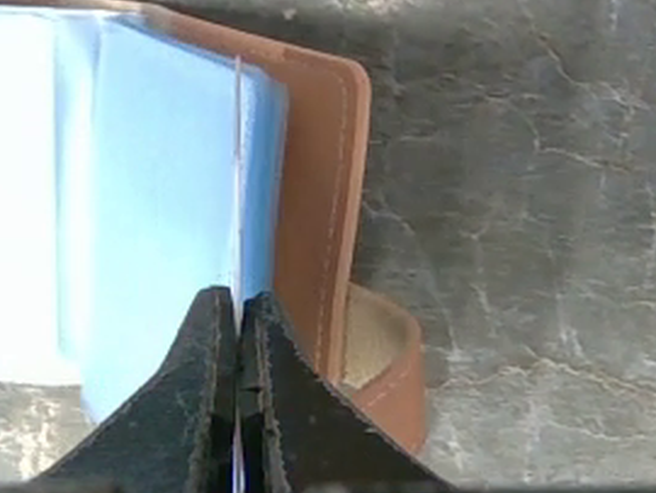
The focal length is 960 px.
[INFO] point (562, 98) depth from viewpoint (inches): 7.4
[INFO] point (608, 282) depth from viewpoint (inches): 7.8
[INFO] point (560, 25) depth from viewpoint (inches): 7.3
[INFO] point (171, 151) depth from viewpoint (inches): 7.4
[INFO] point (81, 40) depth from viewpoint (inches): 8.3
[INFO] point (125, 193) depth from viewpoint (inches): 8.1
